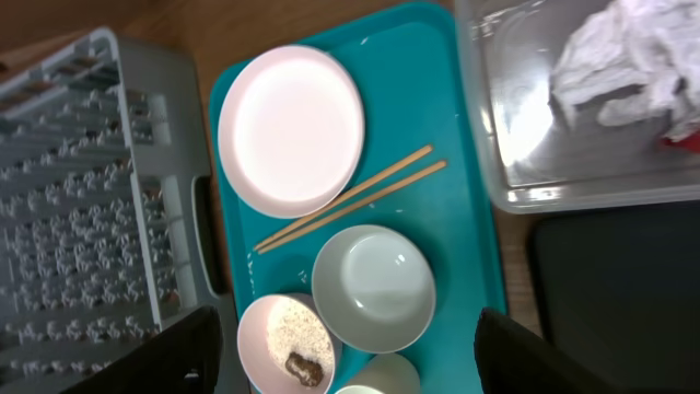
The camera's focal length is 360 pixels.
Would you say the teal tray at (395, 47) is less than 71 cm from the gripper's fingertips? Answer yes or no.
yes

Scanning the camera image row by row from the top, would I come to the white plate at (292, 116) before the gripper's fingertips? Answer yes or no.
yes

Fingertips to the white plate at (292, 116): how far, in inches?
12.9

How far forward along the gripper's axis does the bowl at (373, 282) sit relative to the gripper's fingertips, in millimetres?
229

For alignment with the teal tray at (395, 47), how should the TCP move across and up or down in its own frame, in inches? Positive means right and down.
[1.8, -2.3]

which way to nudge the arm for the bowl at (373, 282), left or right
right

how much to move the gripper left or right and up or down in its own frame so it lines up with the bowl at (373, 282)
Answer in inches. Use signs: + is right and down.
[1.0, 6.5]

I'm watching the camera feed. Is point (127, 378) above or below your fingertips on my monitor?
below

